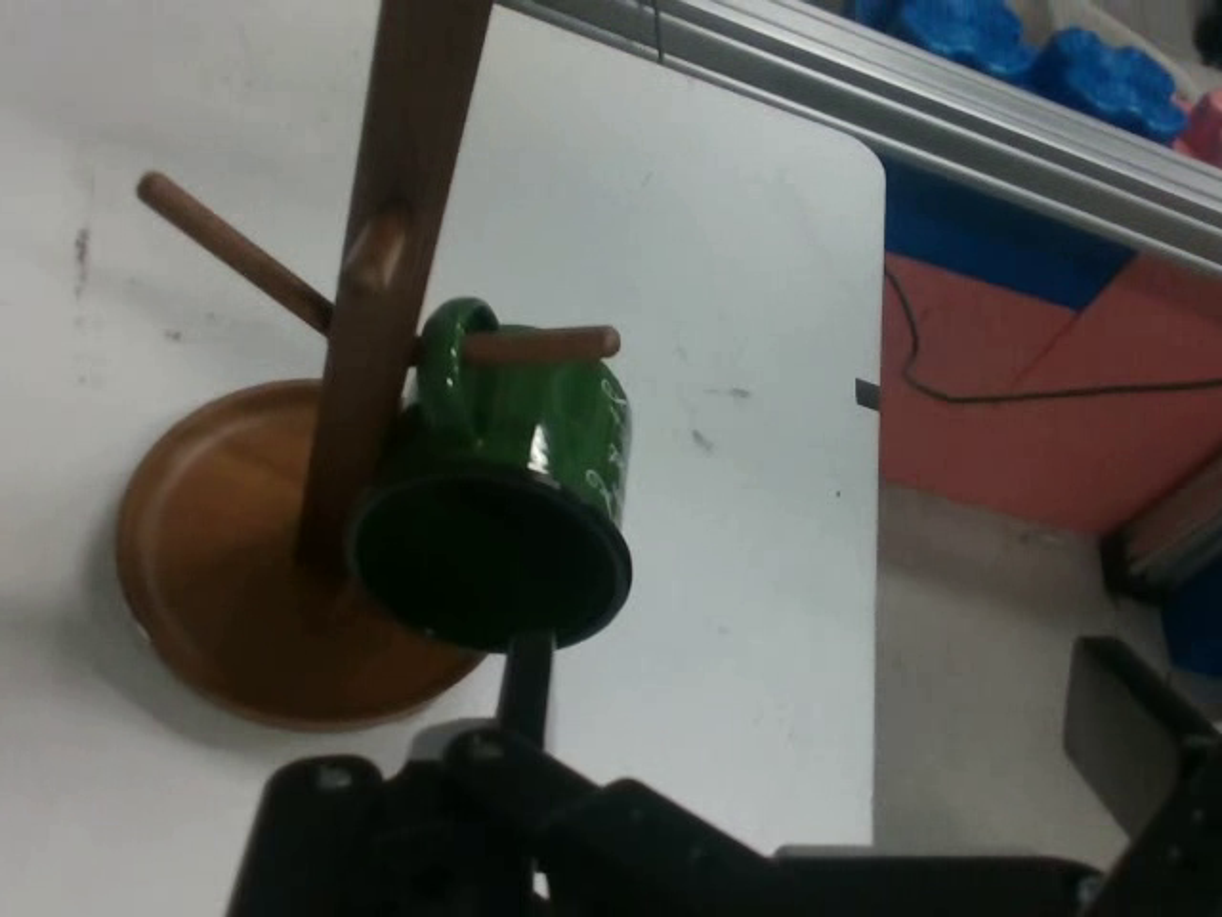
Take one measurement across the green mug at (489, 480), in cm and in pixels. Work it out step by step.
Real size ≈ 7.7 cm
Endpoints: (389, 443), (618, 528)
Size in pixels = √((618 - 389)² + (528 - 443)²) = 244 px
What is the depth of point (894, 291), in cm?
114.1
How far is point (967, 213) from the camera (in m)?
1.049
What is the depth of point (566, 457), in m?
0.359
